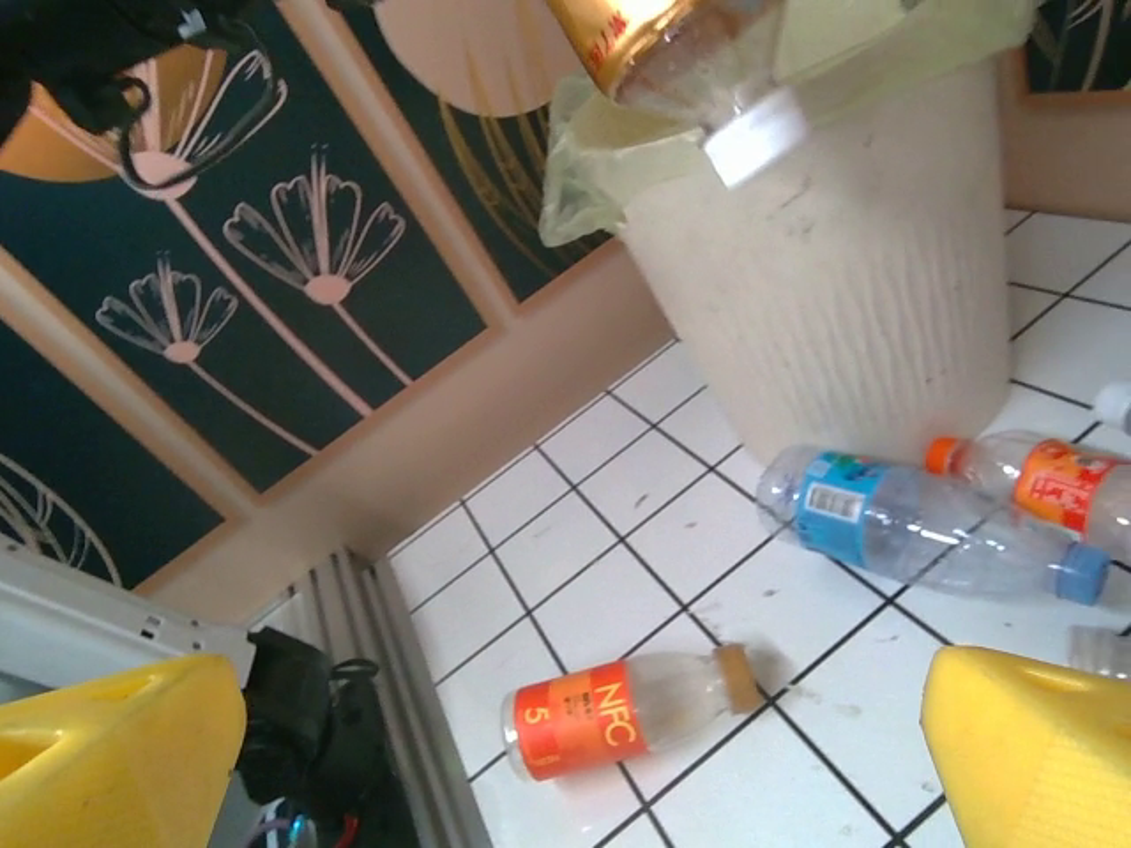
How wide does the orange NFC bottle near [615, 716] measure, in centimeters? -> Around 5.5 centimeters across.
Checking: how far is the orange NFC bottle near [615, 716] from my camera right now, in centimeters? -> Depth: 41.3 centimeters.
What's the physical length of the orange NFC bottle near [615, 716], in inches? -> Looks like 6.2 inches.
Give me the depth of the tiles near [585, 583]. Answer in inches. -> Estimated at 22.9 inches.
